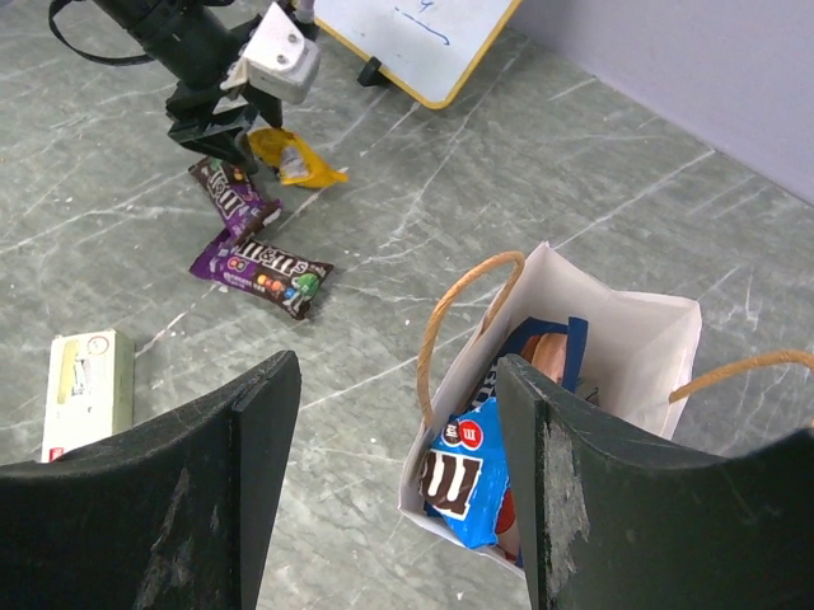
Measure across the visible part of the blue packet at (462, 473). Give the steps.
Actual size ≈ 5.6 cm
Endpoints: (453, 417), (475, 547)
Apparent size = √((475 − 453)² + (547 − 417)²) = 132 px
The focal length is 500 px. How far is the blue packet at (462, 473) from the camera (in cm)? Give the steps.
Depth = focal length × actual size / apparent size = 500 × 5.6 / 132 = 21.2 cm
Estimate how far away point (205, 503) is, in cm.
8.3
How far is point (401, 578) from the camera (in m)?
0.381
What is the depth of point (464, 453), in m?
0.226
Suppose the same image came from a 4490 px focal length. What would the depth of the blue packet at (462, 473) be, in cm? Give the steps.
Depth = focal length × actual size / apparent size = 4490 × 5.6 / 132 = 190.5 cm
